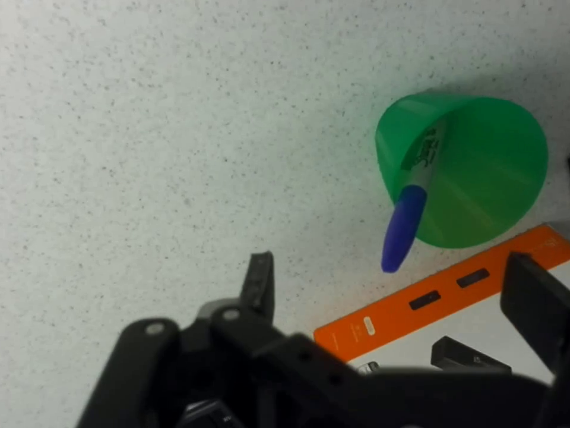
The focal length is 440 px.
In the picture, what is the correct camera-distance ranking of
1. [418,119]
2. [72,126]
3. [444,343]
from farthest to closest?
[444,343] > [72,126] > [418,119]

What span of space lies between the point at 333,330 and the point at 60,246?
0.199 meters

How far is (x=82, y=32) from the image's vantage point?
0.236 meters

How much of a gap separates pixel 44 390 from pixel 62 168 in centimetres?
18.7

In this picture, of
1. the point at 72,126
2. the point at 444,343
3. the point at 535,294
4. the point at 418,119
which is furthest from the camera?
the point at 444,343

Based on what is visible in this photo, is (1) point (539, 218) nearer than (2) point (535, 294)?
No

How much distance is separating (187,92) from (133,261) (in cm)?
12.2

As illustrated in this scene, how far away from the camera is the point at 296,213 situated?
295 mm

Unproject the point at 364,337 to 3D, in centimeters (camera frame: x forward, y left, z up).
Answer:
(31.1, -5.7, -8.9)

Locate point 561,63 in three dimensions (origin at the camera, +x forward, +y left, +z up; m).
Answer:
(0.267, -0.174, 0.094)

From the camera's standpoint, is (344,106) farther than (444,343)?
No

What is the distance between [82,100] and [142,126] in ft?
0.111

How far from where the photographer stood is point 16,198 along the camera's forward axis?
0.273m

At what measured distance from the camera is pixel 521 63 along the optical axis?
26.4cm

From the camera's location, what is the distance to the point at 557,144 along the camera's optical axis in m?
0.291

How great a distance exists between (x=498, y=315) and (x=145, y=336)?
10.34 inches

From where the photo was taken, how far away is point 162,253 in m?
0.299

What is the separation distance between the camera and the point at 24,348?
0.323 metres

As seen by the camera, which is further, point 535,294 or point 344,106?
point 344,106

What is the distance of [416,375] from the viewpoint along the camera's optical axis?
94 millimetres

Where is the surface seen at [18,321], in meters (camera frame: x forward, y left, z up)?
(0.312, 0.186, -0.075)

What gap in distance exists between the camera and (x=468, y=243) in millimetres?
231

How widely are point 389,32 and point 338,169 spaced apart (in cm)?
8.7
